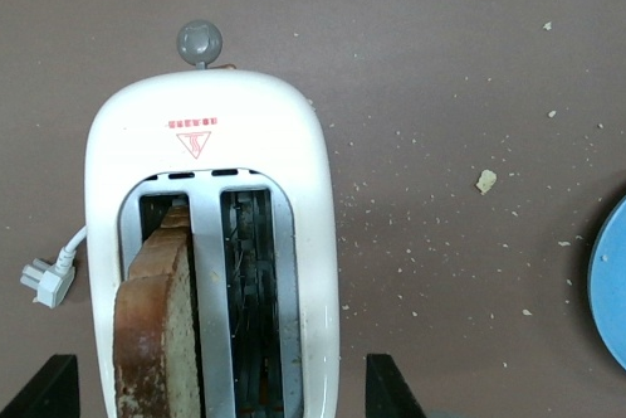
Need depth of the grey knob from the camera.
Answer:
0.255 metres
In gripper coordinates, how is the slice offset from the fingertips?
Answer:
0.027 metres left, 0.003 metres up, 0.015 metres forward
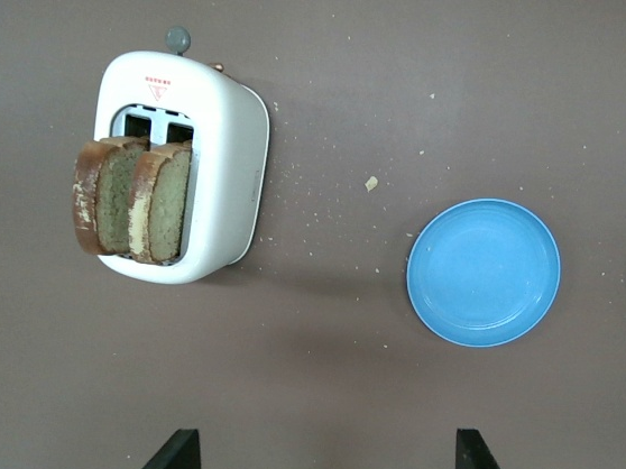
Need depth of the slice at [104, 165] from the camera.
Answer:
0.359 metres
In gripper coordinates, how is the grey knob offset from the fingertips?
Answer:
0.160 metres left, 0.265 metres up, 0.268 metres forward
